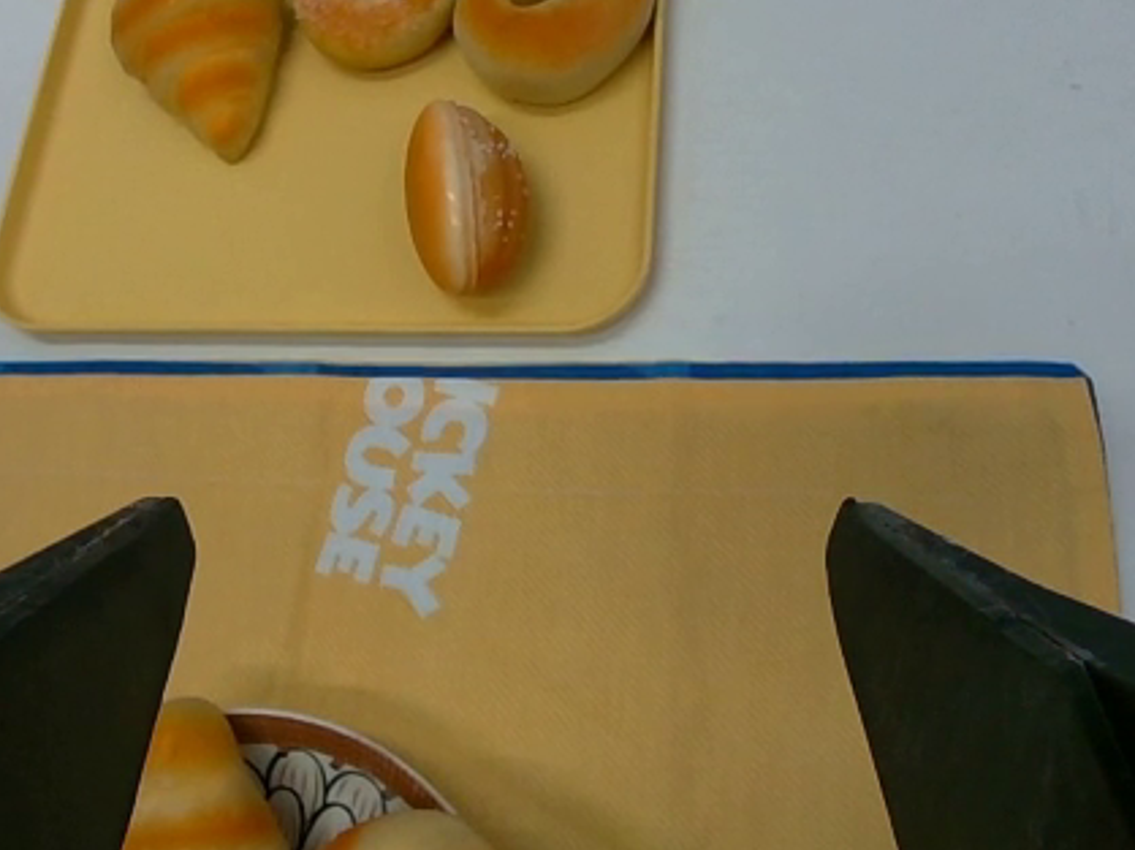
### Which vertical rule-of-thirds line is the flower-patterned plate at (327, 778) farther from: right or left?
right

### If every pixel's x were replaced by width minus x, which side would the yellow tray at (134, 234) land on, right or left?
right

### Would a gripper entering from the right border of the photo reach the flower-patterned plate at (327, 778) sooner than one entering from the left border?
no

